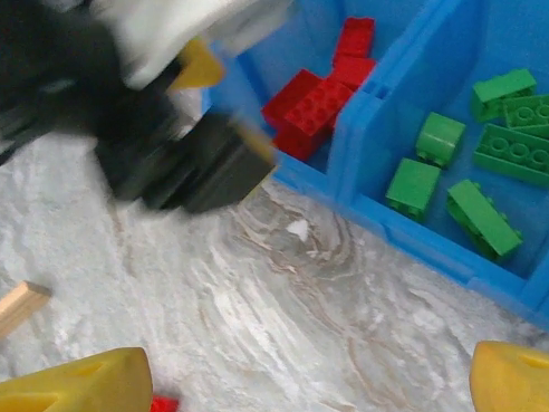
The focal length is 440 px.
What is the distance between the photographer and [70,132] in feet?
0.638

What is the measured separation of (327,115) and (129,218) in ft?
0.739

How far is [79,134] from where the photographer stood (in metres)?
0.197

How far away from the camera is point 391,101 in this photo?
29.7 cm

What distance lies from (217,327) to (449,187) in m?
0.231

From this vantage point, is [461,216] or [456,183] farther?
[456,183]

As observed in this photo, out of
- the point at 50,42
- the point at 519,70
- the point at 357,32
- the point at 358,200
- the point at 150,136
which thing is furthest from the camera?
the point at 357,32

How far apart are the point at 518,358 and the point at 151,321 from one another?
36.2 centimetres

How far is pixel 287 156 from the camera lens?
362 millimetres

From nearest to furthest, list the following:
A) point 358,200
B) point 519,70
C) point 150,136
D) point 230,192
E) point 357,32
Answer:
point 150,136
point 230,192
point 358,200
point 519,70
point 357,32

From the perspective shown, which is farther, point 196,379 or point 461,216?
point 196,379

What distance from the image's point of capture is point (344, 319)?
34.5 cm

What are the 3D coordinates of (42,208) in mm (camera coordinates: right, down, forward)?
(-254, 2, 496)

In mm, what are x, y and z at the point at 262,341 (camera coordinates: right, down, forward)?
(-9, 110, 358)

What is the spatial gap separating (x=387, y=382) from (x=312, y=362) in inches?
2.30

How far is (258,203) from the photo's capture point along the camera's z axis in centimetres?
41.6

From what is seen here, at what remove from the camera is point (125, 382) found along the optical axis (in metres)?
0.085

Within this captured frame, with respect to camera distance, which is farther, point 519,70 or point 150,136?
point 519,70

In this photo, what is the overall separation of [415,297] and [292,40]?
26.8 cm

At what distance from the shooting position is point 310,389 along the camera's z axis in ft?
1.085

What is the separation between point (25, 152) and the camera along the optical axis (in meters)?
0.546

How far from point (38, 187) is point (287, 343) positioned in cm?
34.8

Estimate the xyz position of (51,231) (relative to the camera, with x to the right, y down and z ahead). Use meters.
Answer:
(-0.235, 0.027, 0.477)
